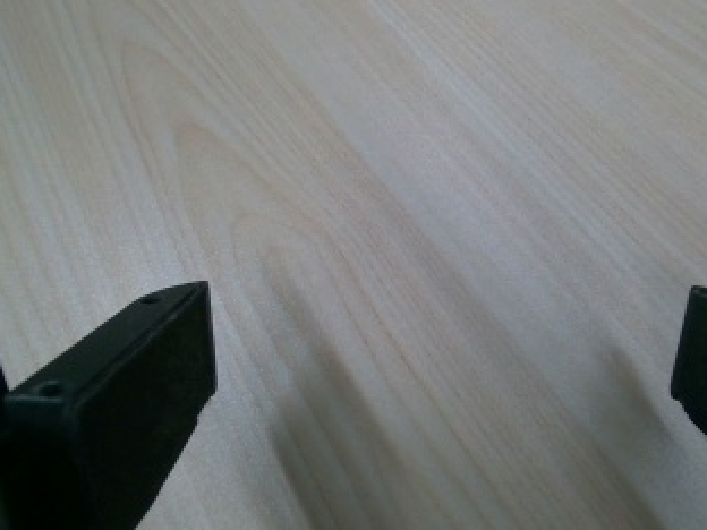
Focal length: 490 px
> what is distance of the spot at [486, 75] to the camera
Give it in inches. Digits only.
5.5
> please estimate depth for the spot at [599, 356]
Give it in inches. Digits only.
4.2
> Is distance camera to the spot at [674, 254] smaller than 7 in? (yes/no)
yes
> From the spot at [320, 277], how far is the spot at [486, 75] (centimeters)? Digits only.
7.6
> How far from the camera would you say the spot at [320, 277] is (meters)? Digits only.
0.126
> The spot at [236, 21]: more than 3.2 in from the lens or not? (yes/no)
yes
